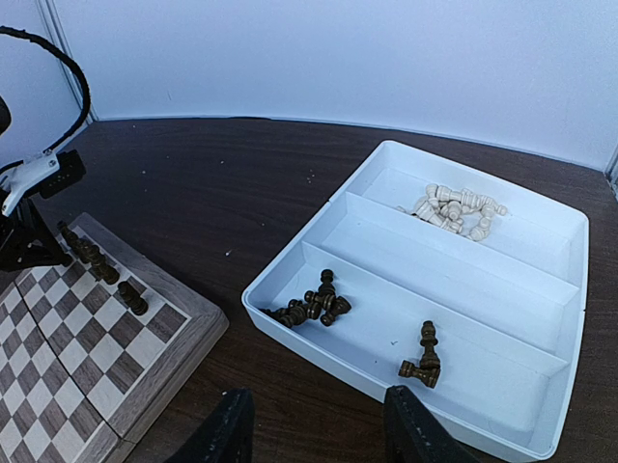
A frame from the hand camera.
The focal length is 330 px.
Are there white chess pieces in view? Yes, there are.
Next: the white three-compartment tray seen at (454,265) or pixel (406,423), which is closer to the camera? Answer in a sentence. Pixel (406,423) is in front.
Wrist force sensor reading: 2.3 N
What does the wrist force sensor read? 2.3 N
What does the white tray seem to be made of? It seems to be made of plastic.
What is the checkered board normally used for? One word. Chess
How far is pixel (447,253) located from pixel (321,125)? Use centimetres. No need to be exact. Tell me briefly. Roughly 30 cm.
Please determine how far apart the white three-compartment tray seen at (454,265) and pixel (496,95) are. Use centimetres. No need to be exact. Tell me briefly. About 30 cm.
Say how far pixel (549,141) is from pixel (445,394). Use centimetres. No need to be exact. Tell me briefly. Roughly 45 cm in a straight line.
